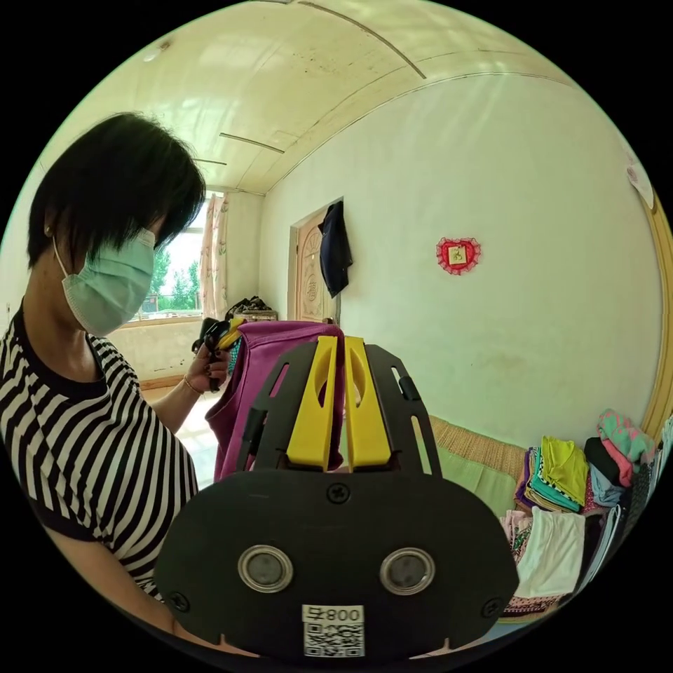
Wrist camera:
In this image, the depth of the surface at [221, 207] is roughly 210.2 centimetres.
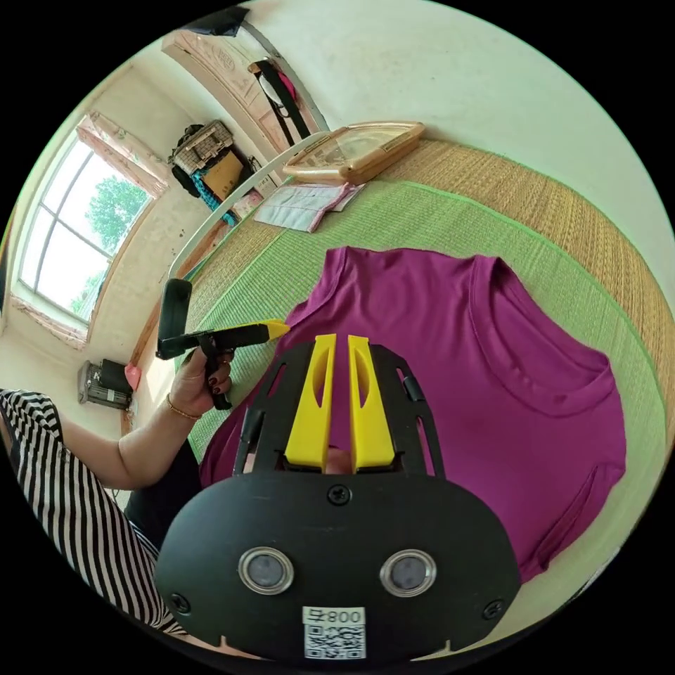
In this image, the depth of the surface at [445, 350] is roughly 18.8 centimetres.
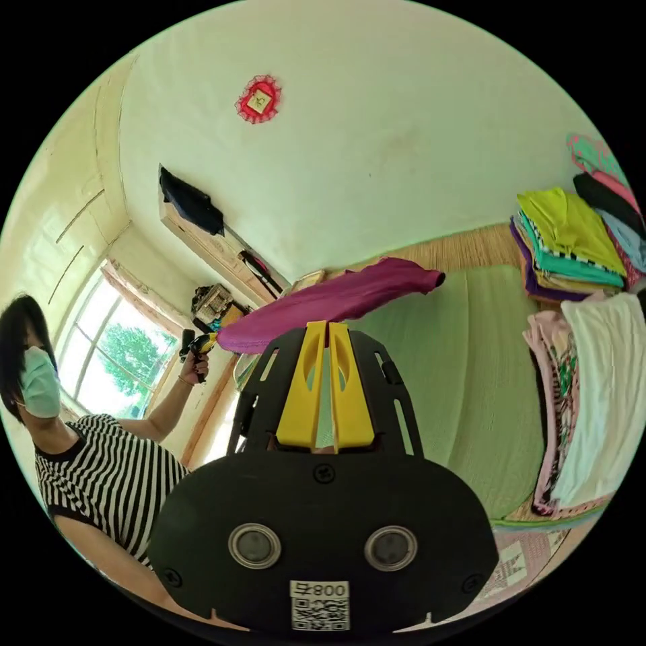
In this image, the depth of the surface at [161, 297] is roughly 210.3 centimetres.
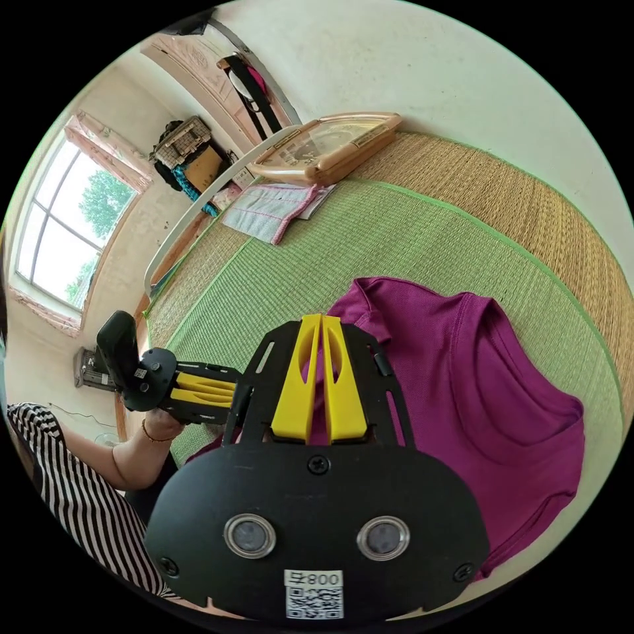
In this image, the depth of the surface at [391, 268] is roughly 20.4 centimetres.
